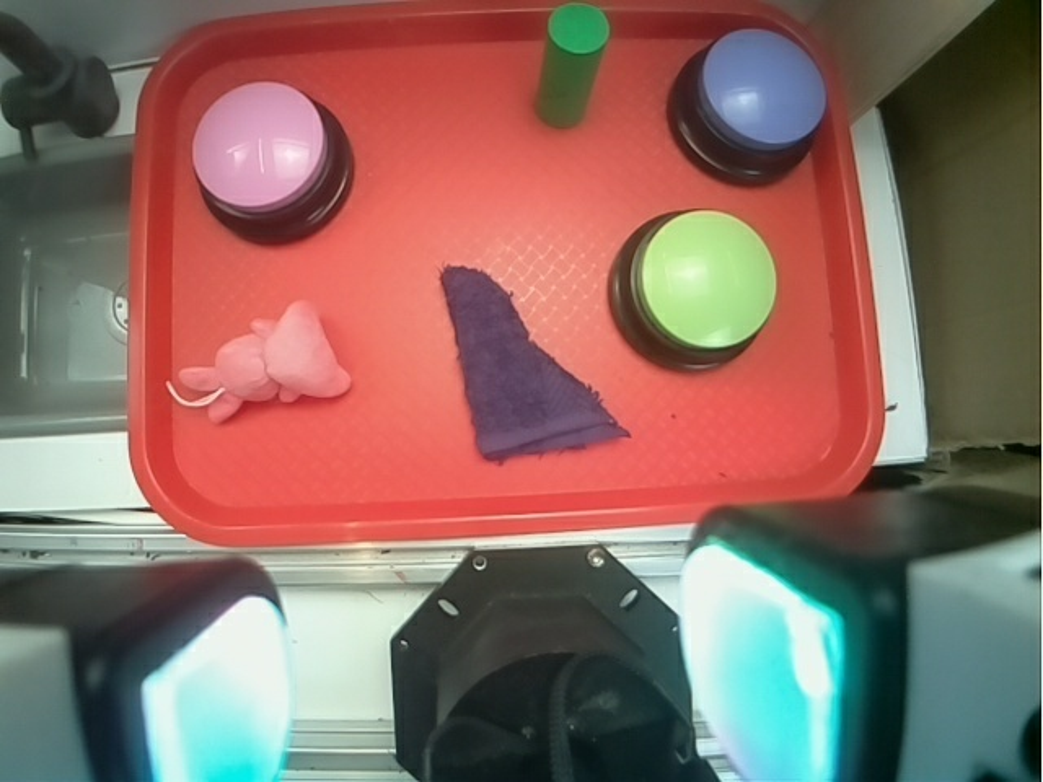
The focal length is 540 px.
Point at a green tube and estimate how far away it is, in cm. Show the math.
Location: (569, 67)
Opposite edges: (542, 62), (597, 70)
Size in the image = sqrt((597 - 542)^2 + (70 - 62)^2) = 56 px
Actual size ≈ 2.7 cm
Depth = focal length * actual size / size in the image = 540 * 2.7 / 56 = 26.0 cm
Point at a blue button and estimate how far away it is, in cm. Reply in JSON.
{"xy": [760, 92], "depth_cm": 27.3}
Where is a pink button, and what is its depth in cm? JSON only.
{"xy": [261, 150], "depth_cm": 26.6}
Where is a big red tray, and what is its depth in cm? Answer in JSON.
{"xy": [489, 489], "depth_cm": 29.0}
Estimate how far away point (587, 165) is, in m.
0.302
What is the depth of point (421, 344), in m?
0.293
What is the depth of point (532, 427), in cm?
28.4
